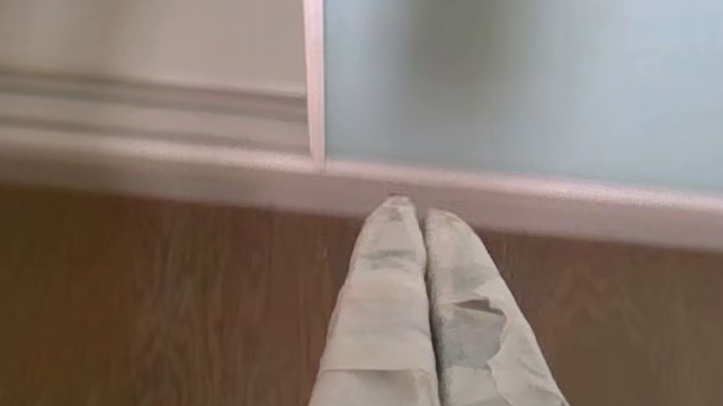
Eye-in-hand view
Q: Range to the door at 696,27? (in centimetres) No need to be exact. Format: JSON
A: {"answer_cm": 56}
Q: how far away is the surface at 68,170 from the camera in this shot
(in centimetres) No need to be exact. Format: JSON
A: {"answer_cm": 77}
Q: If you measured straight from the surface at 274,393 to the door at 696,27 with a ruler, what would you get? (in centimetres) No need to be exact. Format: JSON
A: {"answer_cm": 49}
Q: What's the z-distance of the wooden floor at 20,366 from the camera? (in centimetres) No need to be exact. Format: JSON
A: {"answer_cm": 70}
Q: Has the surface at 99,172 got more than 130 centimeters of space between it and the camera? Format: JSON
A: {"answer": false}
